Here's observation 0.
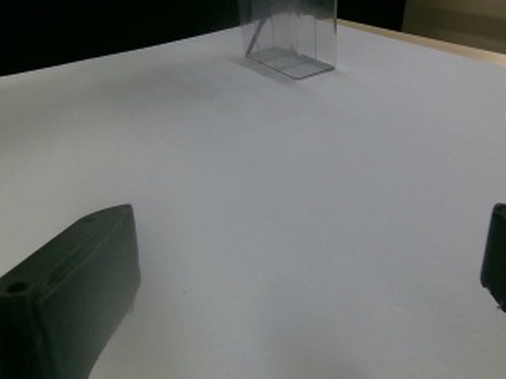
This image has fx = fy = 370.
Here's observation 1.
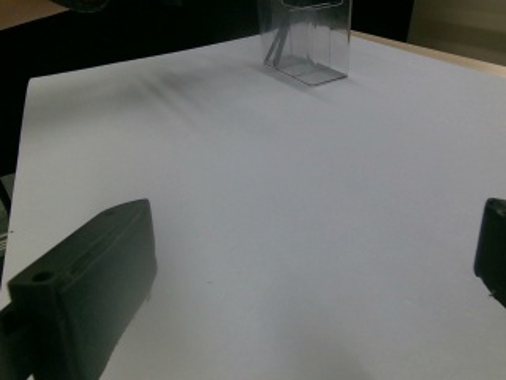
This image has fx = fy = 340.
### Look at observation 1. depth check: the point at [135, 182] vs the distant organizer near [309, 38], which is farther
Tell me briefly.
Looks like the distant organizer near [309, 38].

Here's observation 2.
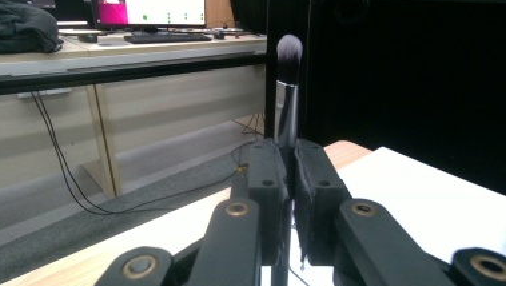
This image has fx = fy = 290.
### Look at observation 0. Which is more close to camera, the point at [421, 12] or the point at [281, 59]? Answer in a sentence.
The point at [281, 59] is closest.

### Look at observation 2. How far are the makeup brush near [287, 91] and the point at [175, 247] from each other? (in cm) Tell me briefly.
roughly 35.6 centimetres

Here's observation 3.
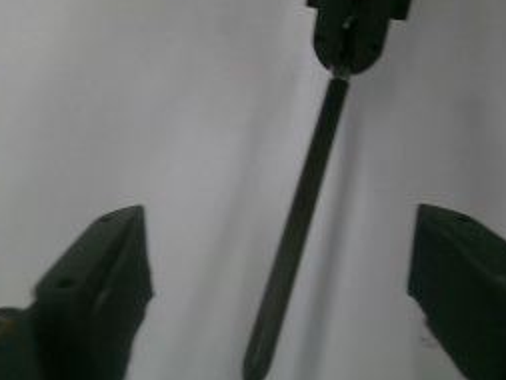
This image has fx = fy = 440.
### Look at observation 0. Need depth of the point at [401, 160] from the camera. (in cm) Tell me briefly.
Close to 25.9 centimetres.

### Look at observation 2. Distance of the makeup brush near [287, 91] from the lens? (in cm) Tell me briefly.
Roughly 9.5 centimetres.

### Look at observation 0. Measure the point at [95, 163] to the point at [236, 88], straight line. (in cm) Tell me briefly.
Looks like 17.2 centimetres.

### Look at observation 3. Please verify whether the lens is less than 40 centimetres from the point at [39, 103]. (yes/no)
Yes.

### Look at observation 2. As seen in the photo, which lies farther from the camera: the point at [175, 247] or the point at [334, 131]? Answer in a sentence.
The point at [334, 131] is further.

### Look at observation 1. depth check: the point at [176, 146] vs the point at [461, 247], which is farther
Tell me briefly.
The point at [176, 146], I'd say.

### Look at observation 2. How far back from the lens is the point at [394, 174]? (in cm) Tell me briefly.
About 56.7 centimetres from the camera.

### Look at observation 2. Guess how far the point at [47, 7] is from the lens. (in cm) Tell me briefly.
Roughly 130.9 centimetres from the viewpoint.

